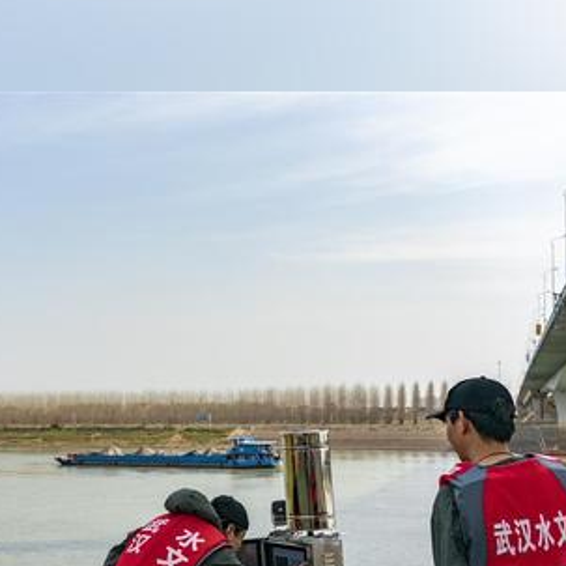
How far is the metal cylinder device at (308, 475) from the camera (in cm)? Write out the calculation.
Edges: (305, 430), (311, 532)
Actual size ≈ 25.7 cm
Size in pixels = √((311 − 305)² + (532 − 430)²) = 102 px
Focal length ≈ 970 px
Depth = focal length × actual size / size in pixels = 970 × 25.7 / 102 = 244.4 cm
